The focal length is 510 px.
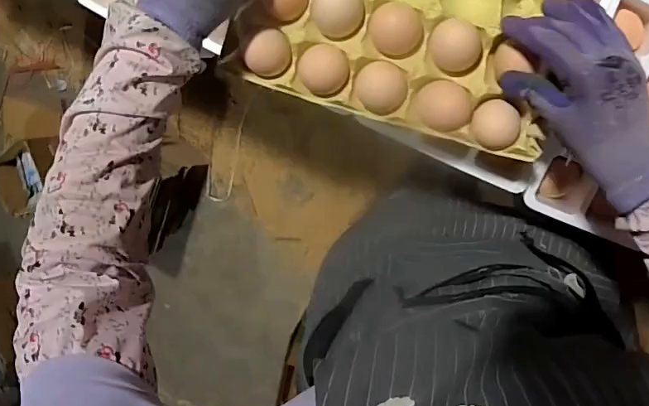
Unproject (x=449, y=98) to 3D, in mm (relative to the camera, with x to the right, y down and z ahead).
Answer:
(98, -81, 382)

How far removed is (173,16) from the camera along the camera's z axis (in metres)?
0.32

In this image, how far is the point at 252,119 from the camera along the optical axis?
1426 millimetres

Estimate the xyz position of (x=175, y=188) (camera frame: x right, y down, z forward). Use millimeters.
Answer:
(-424, -27, 1406)

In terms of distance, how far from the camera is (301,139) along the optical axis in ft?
4.53

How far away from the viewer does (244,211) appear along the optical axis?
1.52 meters

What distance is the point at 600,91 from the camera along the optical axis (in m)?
0.28

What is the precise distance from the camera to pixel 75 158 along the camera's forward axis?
12.37 inches

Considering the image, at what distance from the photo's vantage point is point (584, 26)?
0.999ft

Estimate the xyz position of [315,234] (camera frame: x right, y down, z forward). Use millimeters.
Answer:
(-27, 91, 1465)

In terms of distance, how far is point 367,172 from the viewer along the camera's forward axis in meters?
1.33

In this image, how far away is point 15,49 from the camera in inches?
64.96
